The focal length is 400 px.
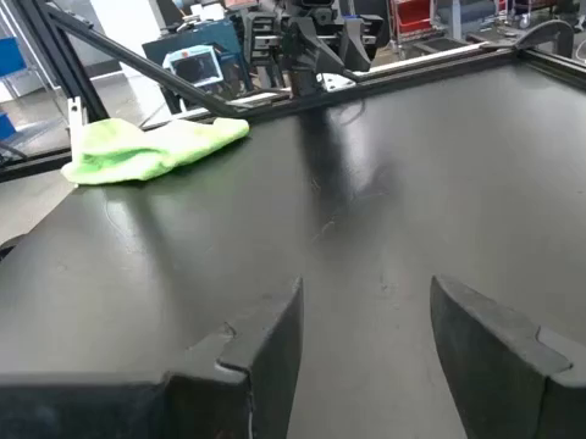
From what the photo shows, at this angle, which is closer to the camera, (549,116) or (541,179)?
(541,179)

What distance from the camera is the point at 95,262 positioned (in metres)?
0.411

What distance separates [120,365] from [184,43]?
8.419ft

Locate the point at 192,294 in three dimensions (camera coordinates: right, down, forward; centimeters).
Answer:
(-8.0, 6.0, 32.6)

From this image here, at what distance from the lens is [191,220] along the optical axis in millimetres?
431

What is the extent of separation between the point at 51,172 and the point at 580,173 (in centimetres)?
93.6

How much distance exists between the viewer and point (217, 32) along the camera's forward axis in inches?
97.66

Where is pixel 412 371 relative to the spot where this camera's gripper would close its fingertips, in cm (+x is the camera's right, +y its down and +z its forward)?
(4.5, 6.6, 10.6)

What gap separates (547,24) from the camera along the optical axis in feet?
1.957

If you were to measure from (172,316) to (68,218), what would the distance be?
29.0 cm

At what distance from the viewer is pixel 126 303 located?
341mm

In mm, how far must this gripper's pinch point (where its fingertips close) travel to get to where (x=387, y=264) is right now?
192

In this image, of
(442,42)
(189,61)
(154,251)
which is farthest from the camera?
(442,42)

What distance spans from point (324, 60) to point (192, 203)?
0.223 m

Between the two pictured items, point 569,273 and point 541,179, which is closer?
point 569,273

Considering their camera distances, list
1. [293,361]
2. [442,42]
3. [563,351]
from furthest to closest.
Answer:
[442,42]
[293,361]
[563,351]

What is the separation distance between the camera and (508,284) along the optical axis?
0.798 feet

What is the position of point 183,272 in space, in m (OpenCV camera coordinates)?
(-0.094, 0.046, 0.355)

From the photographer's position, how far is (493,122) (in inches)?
17.30

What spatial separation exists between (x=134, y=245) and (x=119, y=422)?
407 mm

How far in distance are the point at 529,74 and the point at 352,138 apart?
0.934 feet

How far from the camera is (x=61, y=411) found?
0.038 m

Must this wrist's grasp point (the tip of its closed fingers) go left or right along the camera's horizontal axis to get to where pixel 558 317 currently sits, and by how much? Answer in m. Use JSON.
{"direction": "right", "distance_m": 0.132}

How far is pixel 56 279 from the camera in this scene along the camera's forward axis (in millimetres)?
402

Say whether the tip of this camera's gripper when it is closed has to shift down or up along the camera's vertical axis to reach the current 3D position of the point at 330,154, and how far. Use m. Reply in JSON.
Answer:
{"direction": "up", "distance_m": 0.099}

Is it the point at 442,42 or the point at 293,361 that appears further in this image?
the point at 442,42

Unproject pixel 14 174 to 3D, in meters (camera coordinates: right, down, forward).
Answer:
(-0.488, -0.078, 0.742)
